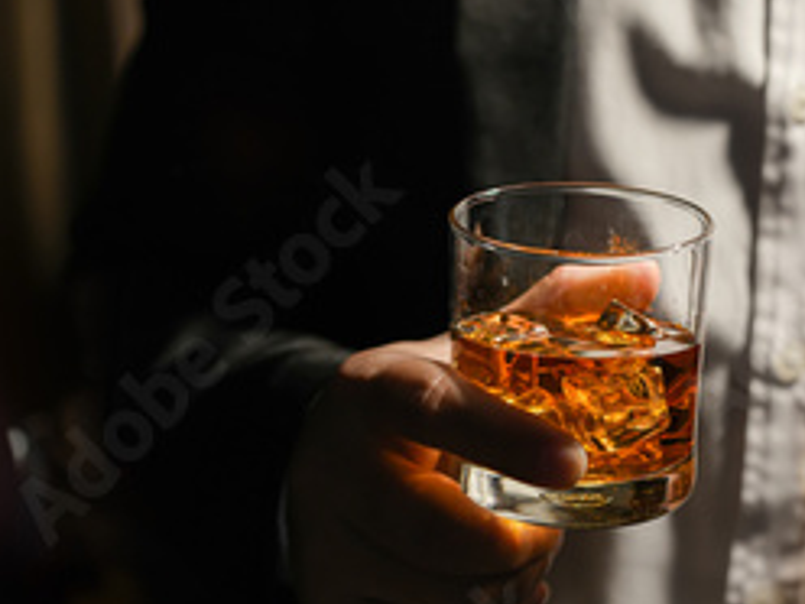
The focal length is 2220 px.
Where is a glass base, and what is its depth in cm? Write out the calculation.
Position in the image: (579, 498)
Edge pixels: (469, 498), (686, 498)
Apparent span = 686 − 469 = 217 px
Actual span ≈ 6.8 cm
Depth = focal length × actual span / apparent span = 2220 × 6.8 / 217 = 69.6 cm
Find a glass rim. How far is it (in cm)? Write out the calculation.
Position in the image: (585, 189)
Edge pixels: (449, 215), (712, 225)
Apparent span = √((712 − 449)² + (225 − 215)²) = 263 px
Actual span ≈ 8.4 cm
Depth = focal length × actual span / apparent span = 2220 × 8.4 / 263 = 70.9 cm
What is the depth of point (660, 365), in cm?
68.9
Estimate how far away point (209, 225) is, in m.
0.98
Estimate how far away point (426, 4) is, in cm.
88.8
